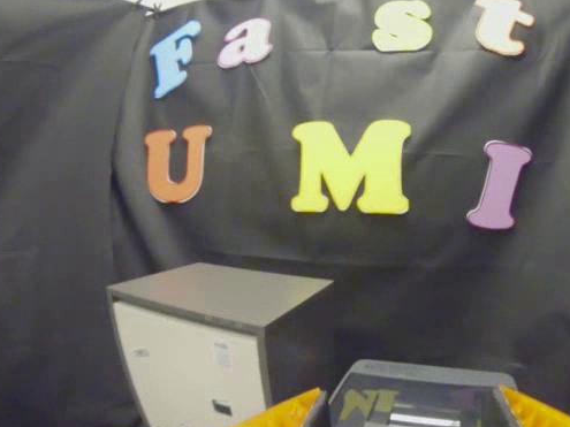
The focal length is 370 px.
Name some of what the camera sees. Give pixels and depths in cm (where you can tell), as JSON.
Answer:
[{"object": "lid", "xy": [425, 401]}, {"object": "boxy cabinet", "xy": [212, 360], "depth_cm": 54.9}]

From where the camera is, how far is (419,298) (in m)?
1.02

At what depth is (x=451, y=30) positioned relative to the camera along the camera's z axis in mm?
921

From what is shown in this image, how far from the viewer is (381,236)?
104.3cm

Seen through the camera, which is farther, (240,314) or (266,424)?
(240,314)

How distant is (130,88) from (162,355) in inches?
51.32

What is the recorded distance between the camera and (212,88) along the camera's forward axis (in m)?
1.29

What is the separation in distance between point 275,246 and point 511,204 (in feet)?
2.41

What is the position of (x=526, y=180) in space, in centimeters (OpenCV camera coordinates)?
(64.8, -12.2, 85.9)

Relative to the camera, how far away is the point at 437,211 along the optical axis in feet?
3.18

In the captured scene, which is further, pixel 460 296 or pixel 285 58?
pixel 285 58

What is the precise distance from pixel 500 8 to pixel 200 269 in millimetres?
1204

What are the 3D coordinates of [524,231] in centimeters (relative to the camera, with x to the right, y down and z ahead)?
(65.3, 4.9, 87.0)

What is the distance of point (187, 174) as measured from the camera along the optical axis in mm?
1332

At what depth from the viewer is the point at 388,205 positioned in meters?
1.02

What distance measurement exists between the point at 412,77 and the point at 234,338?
922 mm

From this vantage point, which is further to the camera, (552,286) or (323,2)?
(323,2)

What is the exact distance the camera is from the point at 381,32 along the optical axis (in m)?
1.01
